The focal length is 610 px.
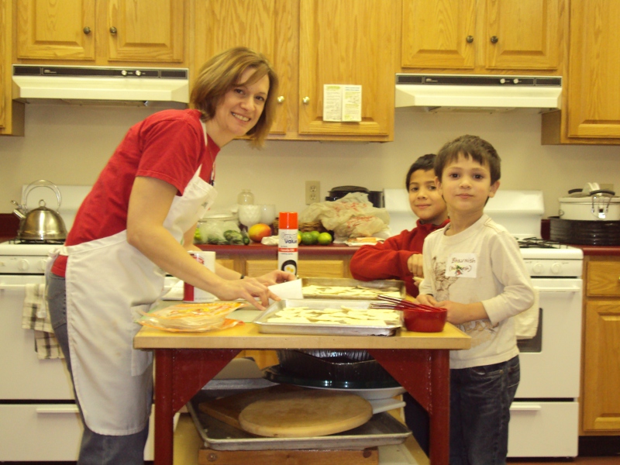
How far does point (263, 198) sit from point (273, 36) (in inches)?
34.1

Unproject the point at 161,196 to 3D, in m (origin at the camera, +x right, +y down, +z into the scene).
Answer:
(-0.30, -0.07, 1.22)

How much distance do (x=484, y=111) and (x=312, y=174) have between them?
1.01 meters

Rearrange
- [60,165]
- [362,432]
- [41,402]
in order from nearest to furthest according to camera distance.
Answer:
[362,432], [41,402], [60,165]

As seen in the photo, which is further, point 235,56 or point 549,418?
point 549,418

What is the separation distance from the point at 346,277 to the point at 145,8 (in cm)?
157

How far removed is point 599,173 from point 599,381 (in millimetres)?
1260

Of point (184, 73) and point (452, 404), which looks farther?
point (184, 73)

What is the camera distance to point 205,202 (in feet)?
4.82

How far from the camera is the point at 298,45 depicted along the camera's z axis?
116 inches

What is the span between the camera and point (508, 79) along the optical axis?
117 inches

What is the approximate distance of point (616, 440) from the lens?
9.23ft

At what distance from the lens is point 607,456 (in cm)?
280

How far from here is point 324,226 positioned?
2.91 meters

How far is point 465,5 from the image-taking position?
297cm

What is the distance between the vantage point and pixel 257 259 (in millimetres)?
2703

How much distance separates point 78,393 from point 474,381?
880mm

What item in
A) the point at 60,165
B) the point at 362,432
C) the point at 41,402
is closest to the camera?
the point at 362,432

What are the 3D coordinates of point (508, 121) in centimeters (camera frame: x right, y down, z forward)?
(111, -62, 340)

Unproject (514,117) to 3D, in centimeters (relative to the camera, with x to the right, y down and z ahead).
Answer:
(114, -64, 339)

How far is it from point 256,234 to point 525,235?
55.8 inches

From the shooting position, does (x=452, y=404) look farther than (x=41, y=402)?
No

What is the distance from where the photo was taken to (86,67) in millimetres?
2863
